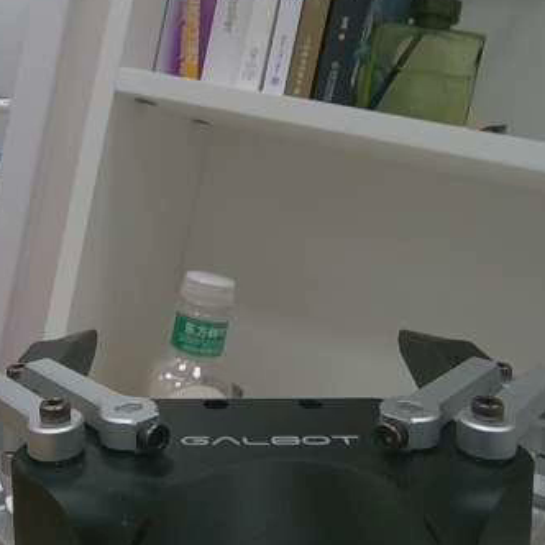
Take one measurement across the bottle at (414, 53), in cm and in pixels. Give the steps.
Actual size ≈ 8.3 cm
Opposite edges: (373, 44), (476, 67)
Apparent size = √((476 - 373)² + (67 - 44)²) = 106 px
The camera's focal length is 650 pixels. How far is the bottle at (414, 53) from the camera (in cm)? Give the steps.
Depth = focal length × actual size / apparent size = 650 × 8.3 / 106 = 50.9 cm
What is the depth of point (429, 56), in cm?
52.4
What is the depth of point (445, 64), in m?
0.519
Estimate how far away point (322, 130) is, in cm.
45.1
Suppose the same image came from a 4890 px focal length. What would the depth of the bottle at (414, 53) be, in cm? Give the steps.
Depth = focal length × actual size / apparent size = 4890 × 8.3 / 106 = 382.9 cm
